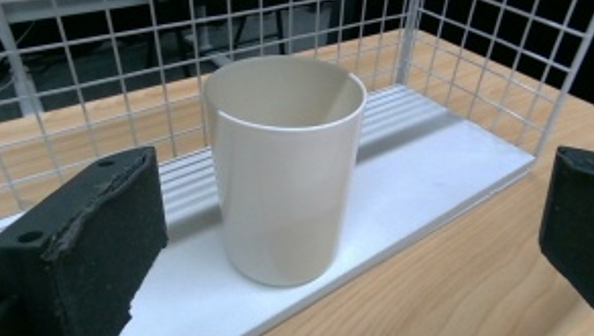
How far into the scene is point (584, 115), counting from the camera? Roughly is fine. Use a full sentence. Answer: The camera's distance to point (584, 115) comes out to 44 cm.
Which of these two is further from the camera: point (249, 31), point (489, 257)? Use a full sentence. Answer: For point (249, 31) versus point (489, 257), the deeper object is point (249, 31).
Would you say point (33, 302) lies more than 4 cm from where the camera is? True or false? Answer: True.
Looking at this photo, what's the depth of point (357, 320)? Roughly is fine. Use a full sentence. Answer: From the lens, point (357, 320) is about 24 cm away.
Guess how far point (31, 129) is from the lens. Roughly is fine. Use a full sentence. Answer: The range from the camera to point (31, 129) is 38 cm.
